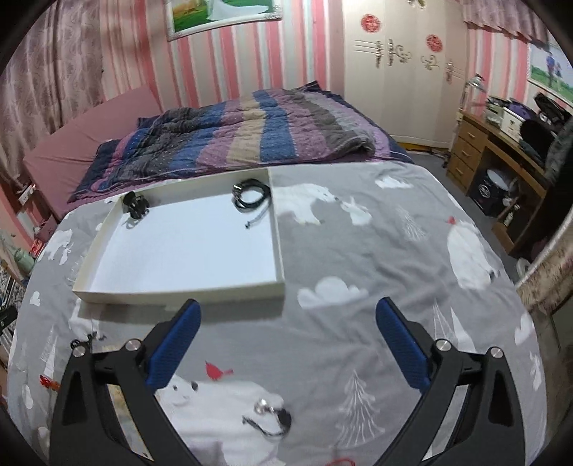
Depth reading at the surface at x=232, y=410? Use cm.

15.8

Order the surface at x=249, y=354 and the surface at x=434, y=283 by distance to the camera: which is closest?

surface at x=249, y=354

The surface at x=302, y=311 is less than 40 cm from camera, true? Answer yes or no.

Yes

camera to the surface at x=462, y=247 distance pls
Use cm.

27.0

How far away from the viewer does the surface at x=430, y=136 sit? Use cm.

207.2

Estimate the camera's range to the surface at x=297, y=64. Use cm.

202.6

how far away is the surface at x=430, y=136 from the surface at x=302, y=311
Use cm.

284.3

